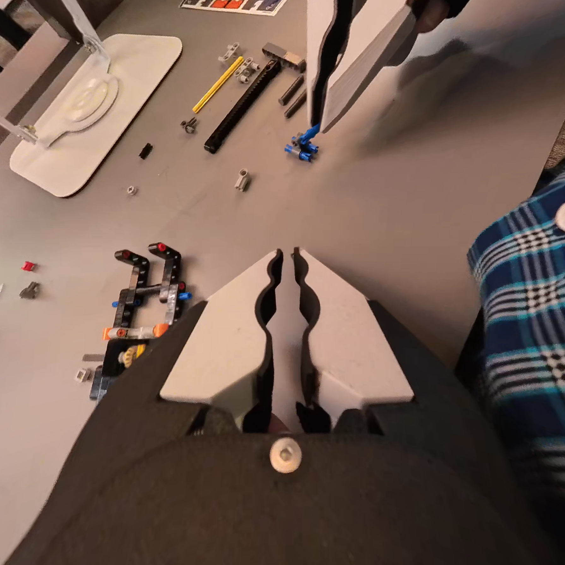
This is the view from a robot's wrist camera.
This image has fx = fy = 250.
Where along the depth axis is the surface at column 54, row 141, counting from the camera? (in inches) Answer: 12.0 inches
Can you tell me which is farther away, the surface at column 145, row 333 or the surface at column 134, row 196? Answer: the surface at column 134, row 196
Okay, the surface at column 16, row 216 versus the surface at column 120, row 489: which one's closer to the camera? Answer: the surface at column 120, row 489
